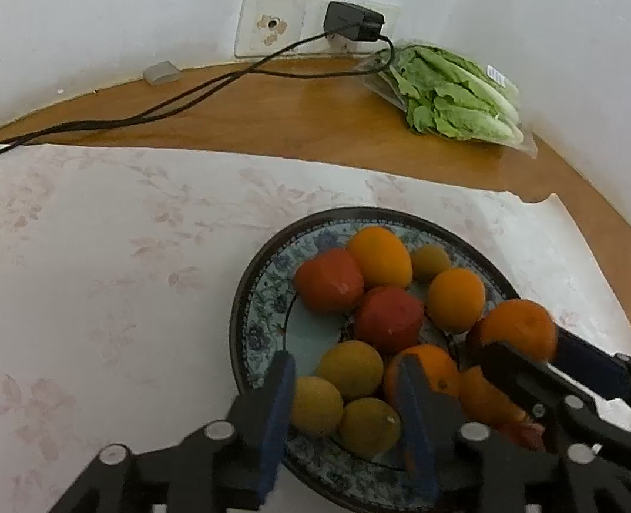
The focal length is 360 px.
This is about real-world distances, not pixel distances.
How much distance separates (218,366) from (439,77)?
1.263ft

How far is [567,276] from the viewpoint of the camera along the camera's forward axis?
0.847 ft

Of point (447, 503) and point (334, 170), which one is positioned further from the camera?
point (334, 170)

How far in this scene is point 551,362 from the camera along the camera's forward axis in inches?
5.47

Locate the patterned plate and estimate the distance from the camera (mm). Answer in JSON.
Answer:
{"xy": [256, 292], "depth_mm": 167}

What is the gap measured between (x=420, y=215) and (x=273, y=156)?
4.83 inches

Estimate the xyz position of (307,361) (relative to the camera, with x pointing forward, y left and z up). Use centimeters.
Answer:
(16.1, 0.4, -4.8)

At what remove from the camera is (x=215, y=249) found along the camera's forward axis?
19.6 cm

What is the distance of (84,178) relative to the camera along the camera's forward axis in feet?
0.69

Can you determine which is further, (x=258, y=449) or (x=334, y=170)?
(x=334, y=170)

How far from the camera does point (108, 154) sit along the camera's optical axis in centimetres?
23.2

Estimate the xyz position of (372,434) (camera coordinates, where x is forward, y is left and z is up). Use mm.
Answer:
(128, -21, -70)

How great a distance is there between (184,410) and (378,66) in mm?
375

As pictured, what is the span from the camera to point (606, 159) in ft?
1.40

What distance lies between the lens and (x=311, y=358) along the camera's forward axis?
0.532ft

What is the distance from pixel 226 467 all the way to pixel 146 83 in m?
0.37

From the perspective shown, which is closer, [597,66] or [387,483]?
[387,483]

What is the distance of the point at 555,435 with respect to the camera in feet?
0.27
